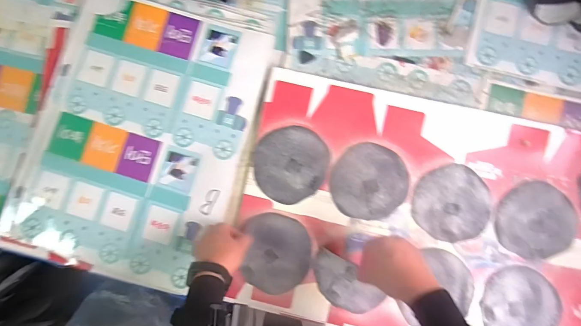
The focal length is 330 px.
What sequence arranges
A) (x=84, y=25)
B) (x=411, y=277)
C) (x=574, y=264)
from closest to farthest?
(x=411, y=277) → (x=574, y=264) → (x=84, y=25)

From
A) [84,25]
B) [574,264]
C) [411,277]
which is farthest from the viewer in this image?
[84,25]

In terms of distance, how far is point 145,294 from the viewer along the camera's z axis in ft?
2.33

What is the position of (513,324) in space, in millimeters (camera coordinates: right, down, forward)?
(420, 303, 616)

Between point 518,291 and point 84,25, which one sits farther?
point 84,25

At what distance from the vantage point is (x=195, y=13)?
682 millimetres

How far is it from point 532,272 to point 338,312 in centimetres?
37.7

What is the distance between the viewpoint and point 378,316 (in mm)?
613

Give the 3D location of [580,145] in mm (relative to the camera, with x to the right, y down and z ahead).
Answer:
(572, -35, 647)

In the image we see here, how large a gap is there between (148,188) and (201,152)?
0.422 ft

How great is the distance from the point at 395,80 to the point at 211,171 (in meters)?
0.41

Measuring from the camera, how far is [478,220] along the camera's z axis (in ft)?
2.09

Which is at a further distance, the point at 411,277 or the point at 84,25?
the point at 84,25

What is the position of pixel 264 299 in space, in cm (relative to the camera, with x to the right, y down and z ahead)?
(-5.1, 26.2, 62.8)

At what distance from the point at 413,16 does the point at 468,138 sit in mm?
276

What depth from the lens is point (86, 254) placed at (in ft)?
2.12

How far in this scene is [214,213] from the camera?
0.64 meters

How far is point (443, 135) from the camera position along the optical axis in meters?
0.64

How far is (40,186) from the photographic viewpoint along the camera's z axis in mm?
657

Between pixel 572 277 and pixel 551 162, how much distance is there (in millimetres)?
225

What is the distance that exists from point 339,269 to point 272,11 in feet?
1.77

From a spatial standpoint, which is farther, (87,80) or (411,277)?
(87,80)

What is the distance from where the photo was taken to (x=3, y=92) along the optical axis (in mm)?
699
